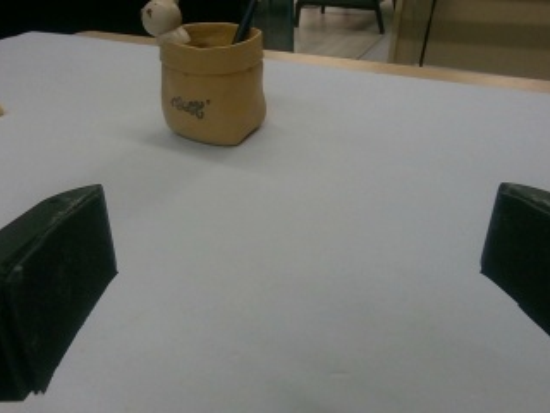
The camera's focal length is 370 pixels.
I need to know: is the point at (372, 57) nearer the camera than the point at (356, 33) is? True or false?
true
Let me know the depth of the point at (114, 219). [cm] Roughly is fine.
23 cm
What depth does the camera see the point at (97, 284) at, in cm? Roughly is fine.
8 cm
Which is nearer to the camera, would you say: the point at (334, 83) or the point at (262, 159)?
the point at (262, 159)
